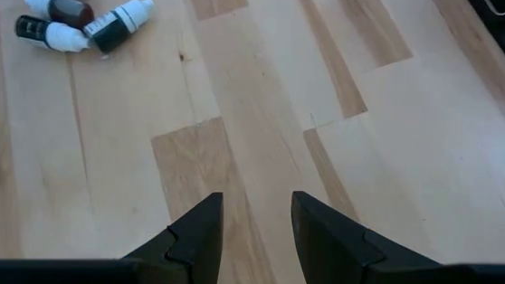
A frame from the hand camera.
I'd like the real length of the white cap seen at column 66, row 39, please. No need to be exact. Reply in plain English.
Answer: 3 centimeters or so.
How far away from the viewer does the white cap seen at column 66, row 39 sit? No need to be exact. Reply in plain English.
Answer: Maybe 19 centimeters.
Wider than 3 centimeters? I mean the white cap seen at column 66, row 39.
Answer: no
